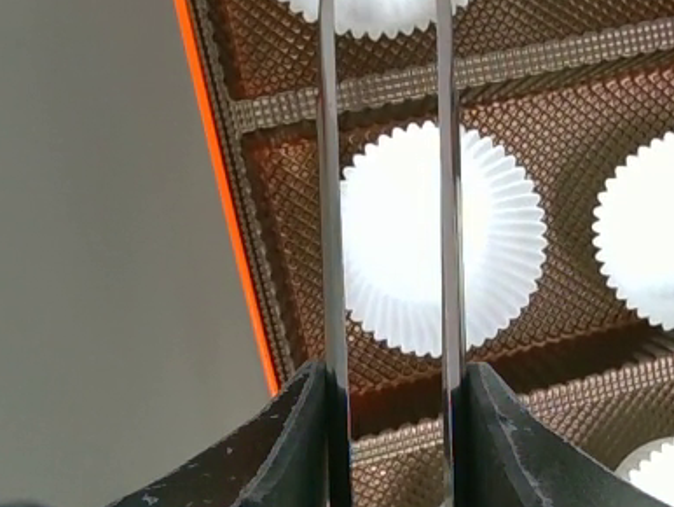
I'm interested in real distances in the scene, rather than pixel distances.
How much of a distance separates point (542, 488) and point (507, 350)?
0.17 meters

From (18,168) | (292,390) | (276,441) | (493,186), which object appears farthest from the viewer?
(18,168)

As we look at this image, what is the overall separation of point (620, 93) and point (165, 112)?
0.16 metres

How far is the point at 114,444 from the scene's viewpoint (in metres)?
0.25

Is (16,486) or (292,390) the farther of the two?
(16,486)

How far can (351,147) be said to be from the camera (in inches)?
8.51

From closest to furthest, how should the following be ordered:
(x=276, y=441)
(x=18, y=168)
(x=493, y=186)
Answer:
(x=276, y=441)
(x=493, y=186)
(x=18, y=168)

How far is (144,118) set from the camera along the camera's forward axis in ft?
0.79

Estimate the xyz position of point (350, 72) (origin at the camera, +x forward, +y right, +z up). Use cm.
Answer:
(21.9, 0.5, 5.7)

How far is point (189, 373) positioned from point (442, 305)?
0.310ft

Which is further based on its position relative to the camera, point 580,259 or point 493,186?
point 580,259

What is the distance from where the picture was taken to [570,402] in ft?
0.70

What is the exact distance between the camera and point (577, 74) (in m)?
0.22

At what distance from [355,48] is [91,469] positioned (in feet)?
0.56

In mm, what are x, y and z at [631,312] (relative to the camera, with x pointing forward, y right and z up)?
(239, 107, -21)

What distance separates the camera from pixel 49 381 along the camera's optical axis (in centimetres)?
24.4

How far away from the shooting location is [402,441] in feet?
0.68

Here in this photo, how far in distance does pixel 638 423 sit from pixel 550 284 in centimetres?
6.6

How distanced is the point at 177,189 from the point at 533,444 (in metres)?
0.18

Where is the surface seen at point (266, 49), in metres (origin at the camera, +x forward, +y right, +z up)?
(0.231, -0.022, 0.066)

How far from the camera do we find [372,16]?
218 mm

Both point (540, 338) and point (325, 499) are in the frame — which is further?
point (540, 338)

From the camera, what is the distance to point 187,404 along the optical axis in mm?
248
